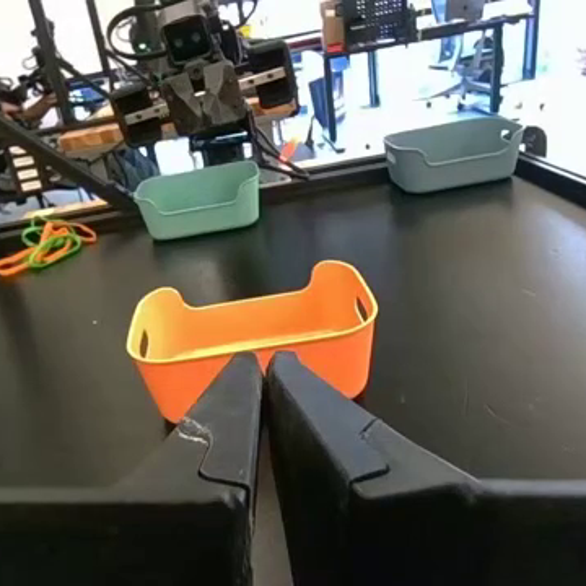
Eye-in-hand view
[request] Depth from the camera, the orange basket at (x=311, y=323) as reference: is the light teal basket at (x=199, y=210) closer or farther?
[reply] farther
[request] Please say whether the light teal basket at (x=199, y=210) appears left or right of the orange basket at (x=311, y=323) in the photo.
[reply] left
[request] Does the light teal basket at (x=199, y=210) have a width smaller than 260 mm?
[reply] yes
